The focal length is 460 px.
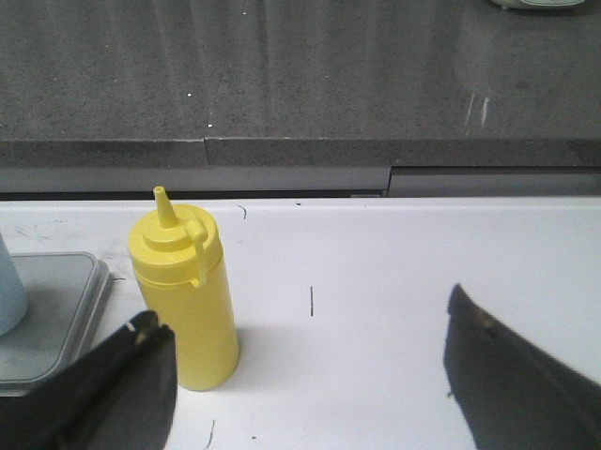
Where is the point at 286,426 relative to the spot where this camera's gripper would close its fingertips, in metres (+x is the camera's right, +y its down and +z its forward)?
(-0.012, 0.139, 0.259)

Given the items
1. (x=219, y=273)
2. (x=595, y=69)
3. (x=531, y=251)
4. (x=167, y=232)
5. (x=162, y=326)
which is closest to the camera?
(x=162, y=326)

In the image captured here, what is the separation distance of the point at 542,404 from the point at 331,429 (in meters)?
0.334

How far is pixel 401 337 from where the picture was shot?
0.438m

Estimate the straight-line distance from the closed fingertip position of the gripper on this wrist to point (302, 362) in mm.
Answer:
319

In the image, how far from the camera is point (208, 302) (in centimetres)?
32.9

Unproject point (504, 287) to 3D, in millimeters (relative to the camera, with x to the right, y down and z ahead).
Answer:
(215, 76, 483)

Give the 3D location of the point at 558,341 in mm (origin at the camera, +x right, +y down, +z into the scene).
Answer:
(243, 119, 435)

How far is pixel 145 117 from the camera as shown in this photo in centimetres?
56.1

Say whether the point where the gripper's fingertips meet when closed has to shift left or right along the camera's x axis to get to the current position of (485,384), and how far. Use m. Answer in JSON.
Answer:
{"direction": "right", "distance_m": 0.034}

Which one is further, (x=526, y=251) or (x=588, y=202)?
(x=588, y=202)

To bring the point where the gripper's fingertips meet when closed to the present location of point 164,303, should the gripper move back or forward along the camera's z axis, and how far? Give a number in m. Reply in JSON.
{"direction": "forward", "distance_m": 0.198}

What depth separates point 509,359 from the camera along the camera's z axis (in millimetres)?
84

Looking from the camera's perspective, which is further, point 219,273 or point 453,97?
point 453,97

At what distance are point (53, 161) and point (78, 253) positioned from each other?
0.462 feet

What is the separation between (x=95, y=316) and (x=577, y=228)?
0.538 m

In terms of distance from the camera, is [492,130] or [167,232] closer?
[167,232]

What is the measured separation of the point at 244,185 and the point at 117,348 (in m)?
0.497

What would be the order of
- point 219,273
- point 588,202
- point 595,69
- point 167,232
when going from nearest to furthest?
point 167,232 → point 219,273 → point 588,202 → point 595,69

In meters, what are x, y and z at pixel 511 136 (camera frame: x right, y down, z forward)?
(0.242, -0.088, 0.528)

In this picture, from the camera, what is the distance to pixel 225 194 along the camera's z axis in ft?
1.950

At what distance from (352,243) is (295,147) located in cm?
12.8

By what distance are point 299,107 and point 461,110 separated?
0.200m

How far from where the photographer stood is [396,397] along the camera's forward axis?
39.3 centimetres

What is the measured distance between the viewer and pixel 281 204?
22.92 inches

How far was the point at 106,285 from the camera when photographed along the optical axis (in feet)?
1.596

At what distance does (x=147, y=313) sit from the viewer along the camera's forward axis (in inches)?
4.32
